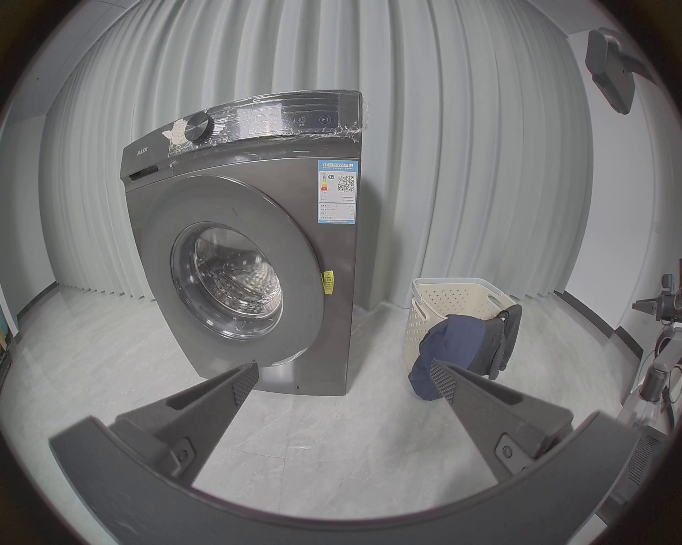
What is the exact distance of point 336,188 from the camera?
0.981 ft

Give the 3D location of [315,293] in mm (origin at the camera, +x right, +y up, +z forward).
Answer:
(-45, -38, 338)

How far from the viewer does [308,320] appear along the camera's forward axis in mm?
369

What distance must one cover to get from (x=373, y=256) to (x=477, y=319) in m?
0.55

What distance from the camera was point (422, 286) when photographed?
2.291ft

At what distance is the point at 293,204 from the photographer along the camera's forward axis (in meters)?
0.31

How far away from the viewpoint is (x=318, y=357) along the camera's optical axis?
0.48m

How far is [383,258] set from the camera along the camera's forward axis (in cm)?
94.5

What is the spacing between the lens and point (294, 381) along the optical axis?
1.762 feet

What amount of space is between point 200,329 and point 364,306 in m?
0.83

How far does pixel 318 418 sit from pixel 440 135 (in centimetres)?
127.2

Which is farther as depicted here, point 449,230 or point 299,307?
point 449,230

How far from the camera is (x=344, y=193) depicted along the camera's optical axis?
0.994 ft

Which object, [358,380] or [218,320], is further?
[358,380]

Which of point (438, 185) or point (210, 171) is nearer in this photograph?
point (210, 171)

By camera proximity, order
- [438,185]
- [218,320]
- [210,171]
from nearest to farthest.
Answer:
[210,171], [218,320], [438,185]

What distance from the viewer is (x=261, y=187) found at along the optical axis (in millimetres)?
293

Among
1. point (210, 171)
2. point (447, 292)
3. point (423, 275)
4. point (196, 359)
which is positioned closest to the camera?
point (210, 171)

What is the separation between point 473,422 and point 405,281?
1.01 meters

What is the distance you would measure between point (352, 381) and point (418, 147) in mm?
1060

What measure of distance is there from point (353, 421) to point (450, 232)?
0.95m

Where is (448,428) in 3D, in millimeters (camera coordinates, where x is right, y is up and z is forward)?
(365, -530, 453)

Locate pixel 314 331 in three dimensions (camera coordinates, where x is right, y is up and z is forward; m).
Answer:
(-0.054, -0.125, 0.377)
